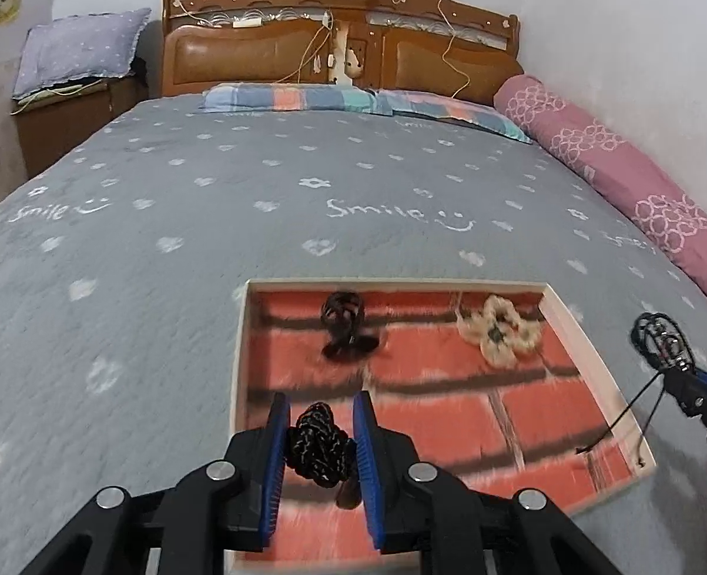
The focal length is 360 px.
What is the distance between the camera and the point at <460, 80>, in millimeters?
Along the camera's viewing axis, the point at <460, 80> is 1498 mm out.
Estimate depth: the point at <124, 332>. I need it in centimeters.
The point at <124, 332> is at a depth of 29 cm.
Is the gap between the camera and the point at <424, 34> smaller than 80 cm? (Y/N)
N
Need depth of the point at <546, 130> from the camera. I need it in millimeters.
Seen from the camera, the point at <546, 130> lies at a depth of 1201 mm.
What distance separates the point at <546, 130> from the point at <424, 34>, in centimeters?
Straight-line distance, the point at <546, 130> to the point at <424, 34>: 78 cm.
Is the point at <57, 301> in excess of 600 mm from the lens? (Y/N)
N
